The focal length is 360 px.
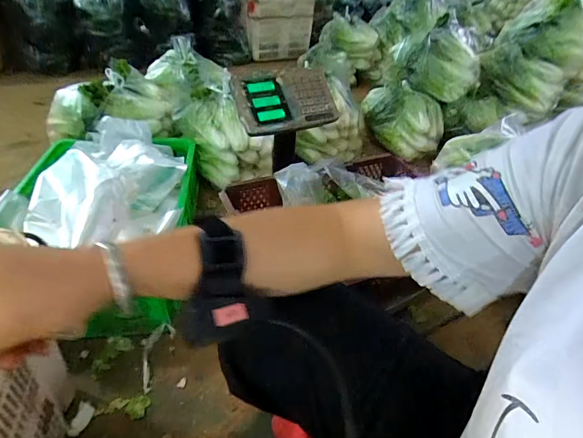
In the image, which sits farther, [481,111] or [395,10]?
[395,10]

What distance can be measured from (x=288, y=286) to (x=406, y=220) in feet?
0.39

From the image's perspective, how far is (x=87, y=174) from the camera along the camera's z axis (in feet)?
2.53

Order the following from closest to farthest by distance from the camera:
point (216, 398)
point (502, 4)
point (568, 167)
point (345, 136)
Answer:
point (568, 167), point (216, 398), point (345, 136), point (502, 4)

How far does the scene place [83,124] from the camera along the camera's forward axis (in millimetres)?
993

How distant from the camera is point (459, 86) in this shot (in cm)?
136.3

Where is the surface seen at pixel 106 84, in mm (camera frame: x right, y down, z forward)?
(-551, -400, 1067)

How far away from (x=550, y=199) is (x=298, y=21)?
7.945ft

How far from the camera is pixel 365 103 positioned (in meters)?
1.43

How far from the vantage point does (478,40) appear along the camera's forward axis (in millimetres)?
1587

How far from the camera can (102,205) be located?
2.305 feet

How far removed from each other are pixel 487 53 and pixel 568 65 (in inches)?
11.07

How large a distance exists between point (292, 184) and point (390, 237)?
25.7 centimetres

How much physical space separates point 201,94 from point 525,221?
0.99m

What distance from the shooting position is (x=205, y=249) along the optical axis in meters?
0.28

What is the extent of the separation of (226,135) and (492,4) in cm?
208.5

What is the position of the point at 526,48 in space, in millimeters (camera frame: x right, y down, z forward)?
(890, -647, 1361)

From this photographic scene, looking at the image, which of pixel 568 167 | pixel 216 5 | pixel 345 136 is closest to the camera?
pixel 568 167

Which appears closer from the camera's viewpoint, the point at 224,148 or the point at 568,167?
the point at 568,167

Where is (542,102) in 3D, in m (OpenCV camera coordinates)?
(0.930, -0.430, 1.331)

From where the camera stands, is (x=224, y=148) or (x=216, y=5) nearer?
(x=224, y=148)

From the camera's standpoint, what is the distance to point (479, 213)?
237 millimetres

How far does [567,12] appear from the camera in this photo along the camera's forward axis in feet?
4.48
